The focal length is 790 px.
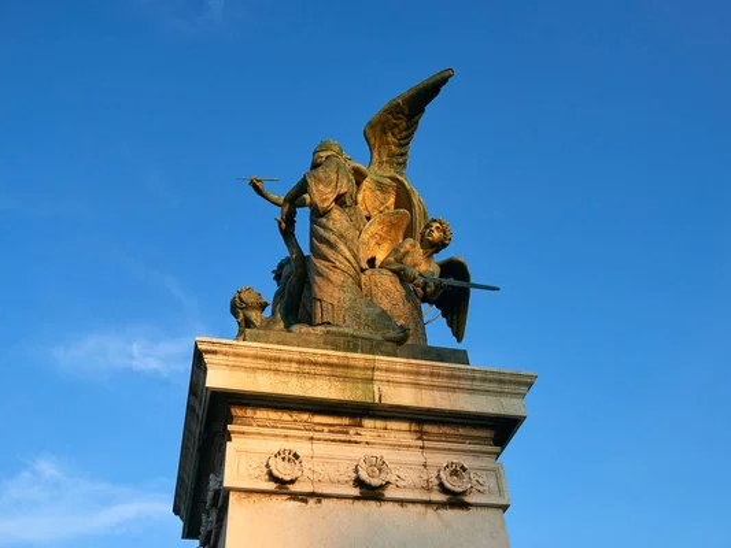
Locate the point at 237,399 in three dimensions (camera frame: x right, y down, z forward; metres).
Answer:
(-0.93, 0.92, 5.80)

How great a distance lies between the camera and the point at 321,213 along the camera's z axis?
24.5 ft

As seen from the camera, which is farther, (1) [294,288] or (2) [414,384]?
(1) [294,288]

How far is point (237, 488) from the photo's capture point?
5.41m

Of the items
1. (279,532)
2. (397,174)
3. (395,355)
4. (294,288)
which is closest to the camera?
(279,532)

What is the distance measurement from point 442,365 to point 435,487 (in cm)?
94

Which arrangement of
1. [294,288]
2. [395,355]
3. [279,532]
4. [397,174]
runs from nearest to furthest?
[279,532], [395,355], [294,288], [397,174]

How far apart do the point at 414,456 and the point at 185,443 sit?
2121 mm

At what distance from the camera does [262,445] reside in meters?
5.69

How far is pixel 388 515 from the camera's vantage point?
18.4 ft

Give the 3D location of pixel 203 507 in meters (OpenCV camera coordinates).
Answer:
(-1.49, 2.15, 7.32)

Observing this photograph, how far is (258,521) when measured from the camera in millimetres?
5368

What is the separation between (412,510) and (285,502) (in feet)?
2.99

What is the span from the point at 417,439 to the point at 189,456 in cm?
213

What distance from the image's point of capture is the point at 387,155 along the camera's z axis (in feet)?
31.5

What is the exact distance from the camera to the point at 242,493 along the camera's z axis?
17.8 feet

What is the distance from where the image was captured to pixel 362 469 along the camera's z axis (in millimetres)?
5665

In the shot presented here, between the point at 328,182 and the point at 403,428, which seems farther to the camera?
the point at 328,182

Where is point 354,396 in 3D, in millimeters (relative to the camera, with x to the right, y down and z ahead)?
(-82, 918, 5928)

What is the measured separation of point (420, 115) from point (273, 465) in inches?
218

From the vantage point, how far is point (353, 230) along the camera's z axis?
7.56 m

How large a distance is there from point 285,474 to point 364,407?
2.65 feet

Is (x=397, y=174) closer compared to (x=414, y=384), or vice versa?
(x=414, y=384)
